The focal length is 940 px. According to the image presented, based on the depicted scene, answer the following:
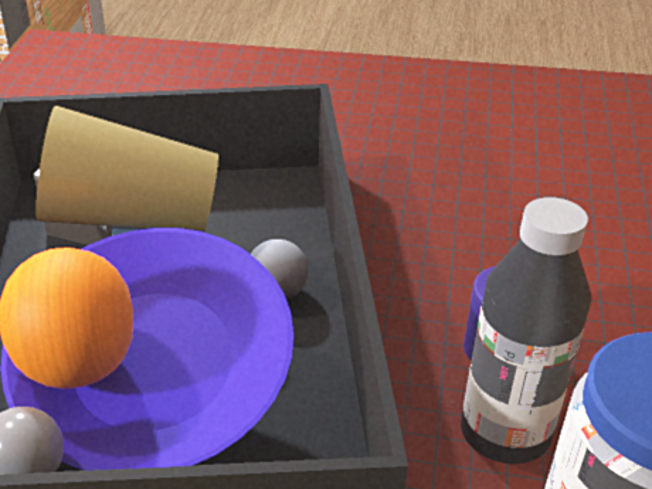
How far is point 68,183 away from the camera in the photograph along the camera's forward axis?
1.926 feet

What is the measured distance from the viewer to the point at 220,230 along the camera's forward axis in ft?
2.353

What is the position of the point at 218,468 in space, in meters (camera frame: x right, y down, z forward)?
(-0.052, 0.108, 0.448)

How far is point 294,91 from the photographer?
745 mm

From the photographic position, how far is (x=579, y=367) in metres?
0.616

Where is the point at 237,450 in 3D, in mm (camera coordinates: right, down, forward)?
(-52, 121, 548)

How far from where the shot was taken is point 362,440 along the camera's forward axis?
558 mm

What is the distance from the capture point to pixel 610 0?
252.9cm

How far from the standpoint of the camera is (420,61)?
3.097 feet

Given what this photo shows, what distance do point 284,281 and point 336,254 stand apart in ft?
0.203

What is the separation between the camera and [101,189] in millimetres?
593
